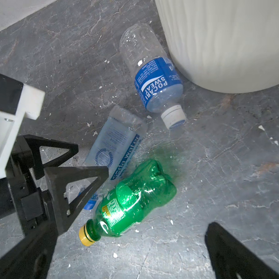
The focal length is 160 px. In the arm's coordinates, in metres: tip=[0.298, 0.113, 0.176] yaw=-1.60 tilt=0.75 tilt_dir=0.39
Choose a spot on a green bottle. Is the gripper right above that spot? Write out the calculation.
Green bottle: at (135, 200)
Spot straight below the gripper: (161, 200)
Error right in the image: about -0.033 m
Error up in the image: about -0.001 m
Image right, in the arm's axes = (cos(yaw), sin(yaw)) = (cos(-1.60), sin(-1.60)) = (-0.029, -1.000)
Image up, in the arm's axes = (-sin(yaw), cos(yaw)) = (1.000, -0.029)
Move = error right * image right + error up * image up = -0.033 * (-0.029, -1.000) + (-0.001) * (1.000, -0.029) = (0.000, 0.033) m
New position = tip + move = (0.298, 0.113) + (0.000, 0.033) = (0.298, 0.146) m
Distance to move = sqrt(0.000^2 + 0.033^2) = 0.033 m
Lined up (within 0.02 m)? 0.033 >= 0.02, so no
